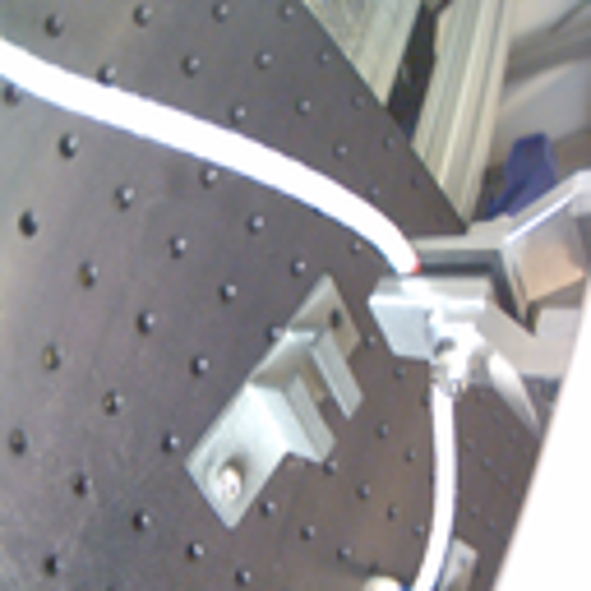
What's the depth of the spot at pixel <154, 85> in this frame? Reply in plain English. The spot at pixel <154, 85> sits about 17.3 centimetres away.
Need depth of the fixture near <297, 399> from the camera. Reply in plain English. Its depth is about 17.2 centimetres.
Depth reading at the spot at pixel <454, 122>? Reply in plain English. Its depth is about 30.3 centimetres.
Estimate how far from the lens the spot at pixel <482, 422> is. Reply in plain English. It's about 28.7 centimetres away.
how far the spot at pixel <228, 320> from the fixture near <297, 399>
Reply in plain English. Roughly 3.7 centimetres in a straight line.
